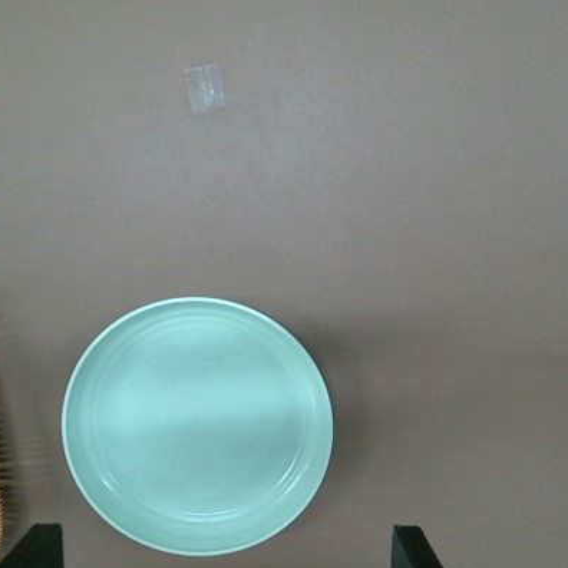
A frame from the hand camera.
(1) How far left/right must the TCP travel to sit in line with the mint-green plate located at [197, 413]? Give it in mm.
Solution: Left: 41 mm
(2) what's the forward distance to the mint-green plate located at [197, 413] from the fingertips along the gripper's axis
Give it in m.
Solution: 0.258 m
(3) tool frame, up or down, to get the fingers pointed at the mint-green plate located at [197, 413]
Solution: Down
